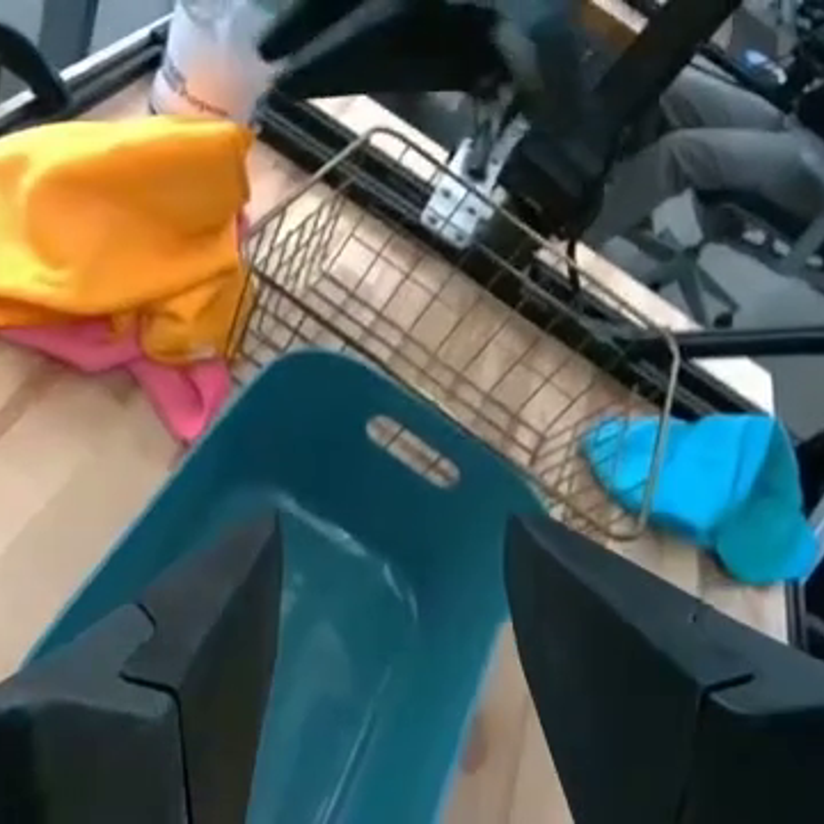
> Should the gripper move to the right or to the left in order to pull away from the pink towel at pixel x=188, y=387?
Right
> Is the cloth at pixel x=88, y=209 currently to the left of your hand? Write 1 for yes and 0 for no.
1
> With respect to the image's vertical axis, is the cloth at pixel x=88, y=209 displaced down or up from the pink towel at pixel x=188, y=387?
Up
